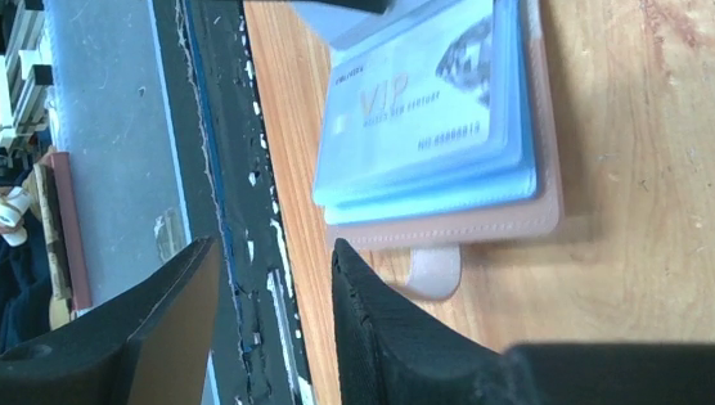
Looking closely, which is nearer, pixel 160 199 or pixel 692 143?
pixel 692 143

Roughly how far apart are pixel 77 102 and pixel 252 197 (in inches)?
16.09

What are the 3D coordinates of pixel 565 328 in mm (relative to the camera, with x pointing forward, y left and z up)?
(184, -65, -40)

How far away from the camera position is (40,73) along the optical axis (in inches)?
27.63

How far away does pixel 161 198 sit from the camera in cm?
43.3

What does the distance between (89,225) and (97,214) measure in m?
0.04

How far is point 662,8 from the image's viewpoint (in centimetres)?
15.2

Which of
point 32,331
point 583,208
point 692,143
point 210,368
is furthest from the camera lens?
point 32,331

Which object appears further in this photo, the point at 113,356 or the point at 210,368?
the point at 210,368

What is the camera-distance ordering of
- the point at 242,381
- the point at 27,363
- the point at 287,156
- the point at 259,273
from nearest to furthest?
the point at 27,363, the point at 287,156, the point at 259,273, the point at 242,381

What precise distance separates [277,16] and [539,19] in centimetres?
15.4

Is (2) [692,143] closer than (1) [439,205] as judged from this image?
Yes

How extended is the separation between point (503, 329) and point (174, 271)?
0.13 m

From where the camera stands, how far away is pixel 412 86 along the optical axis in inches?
7.65

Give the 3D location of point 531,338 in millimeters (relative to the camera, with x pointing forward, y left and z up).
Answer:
(194, -57, -45)

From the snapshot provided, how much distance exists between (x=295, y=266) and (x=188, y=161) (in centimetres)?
13.8

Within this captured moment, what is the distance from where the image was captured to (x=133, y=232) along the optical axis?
50.2 centimetres

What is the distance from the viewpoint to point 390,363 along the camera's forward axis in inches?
2.76

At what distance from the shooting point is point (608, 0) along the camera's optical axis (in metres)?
0.16

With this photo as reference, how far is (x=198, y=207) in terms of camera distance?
1.253ft

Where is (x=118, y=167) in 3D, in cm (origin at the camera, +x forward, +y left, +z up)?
(51.6, 23.3, 3.4)

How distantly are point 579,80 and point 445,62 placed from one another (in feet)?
0.13

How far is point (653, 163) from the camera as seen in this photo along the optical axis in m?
0.16
